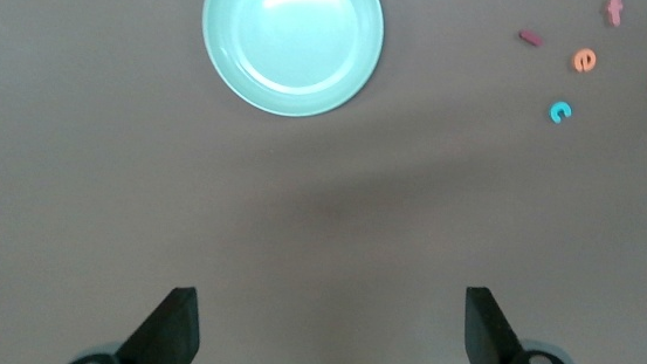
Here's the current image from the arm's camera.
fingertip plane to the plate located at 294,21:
36.6 centimetres
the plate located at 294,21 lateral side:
left
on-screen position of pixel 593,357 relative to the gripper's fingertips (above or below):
below
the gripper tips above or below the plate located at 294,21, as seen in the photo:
below
